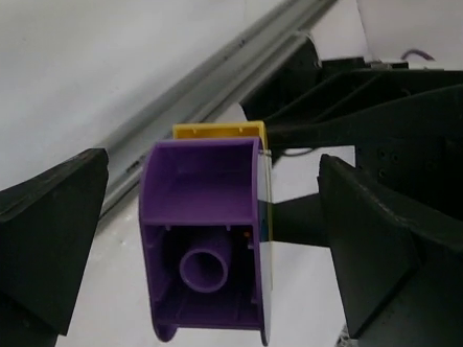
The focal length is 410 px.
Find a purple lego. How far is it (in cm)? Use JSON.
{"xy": [202, 209], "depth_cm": 11.0}
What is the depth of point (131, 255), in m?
0.396
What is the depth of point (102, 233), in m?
0.374
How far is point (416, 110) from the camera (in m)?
0.146
